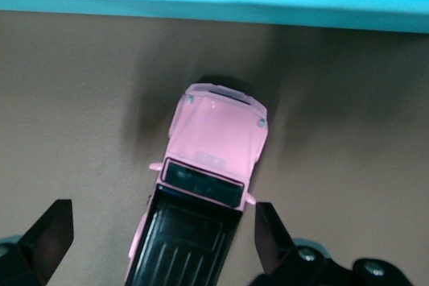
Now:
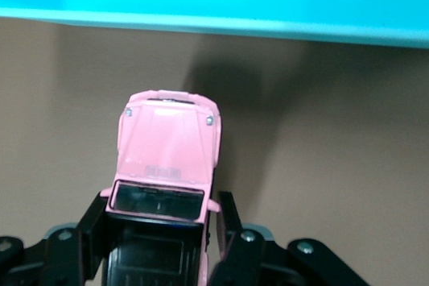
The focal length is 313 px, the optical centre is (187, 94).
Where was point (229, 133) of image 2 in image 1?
hidden
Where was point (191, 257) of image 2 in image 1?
moved
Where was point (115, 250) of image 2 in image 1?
moved
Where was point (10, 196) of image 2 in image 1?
out of view
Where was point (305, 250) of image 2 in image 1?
on the gripper
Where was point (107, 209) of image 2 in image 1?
on the gripper
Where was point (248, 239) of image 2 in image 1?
on the gripper
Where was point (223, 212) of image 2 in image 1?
on the gripper
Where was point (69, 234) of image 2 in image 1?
on the gripper
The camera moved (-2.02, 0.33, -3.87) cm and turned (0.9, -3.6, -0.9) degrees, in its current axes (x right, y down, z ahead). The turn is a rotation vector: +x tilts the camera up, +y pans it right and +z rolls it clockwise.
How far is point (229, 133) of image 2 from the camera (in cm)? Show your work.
Match in image 1: hidden, so can't triangulate
Depth by eye ≈ 22.8 cm
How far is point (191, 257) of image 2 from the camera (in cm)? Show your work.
Match in image 1: it moved, so can't triangulate
Depth by eye ≈ 13.5 cm
